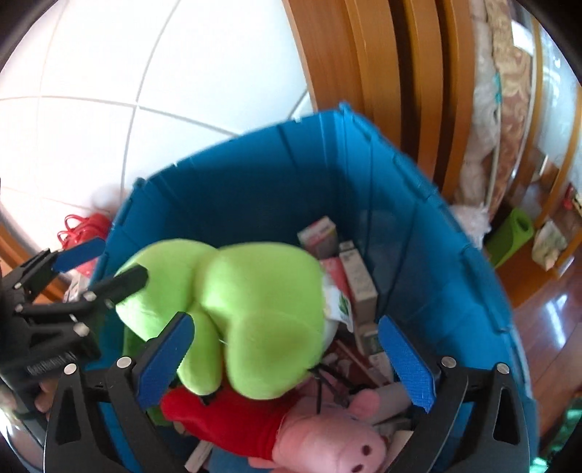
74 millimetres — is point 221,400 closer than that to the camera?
Nope
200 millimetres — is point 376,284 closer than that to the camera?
Nope
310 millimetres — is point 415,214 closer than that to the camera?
Yep
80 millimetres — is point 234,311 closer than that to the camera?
Nope
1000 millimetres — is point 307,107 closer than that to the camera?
Yep
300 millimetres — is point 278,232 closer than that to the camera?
Nope
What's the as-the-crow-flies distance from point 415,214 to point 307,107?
About 489 millimetres
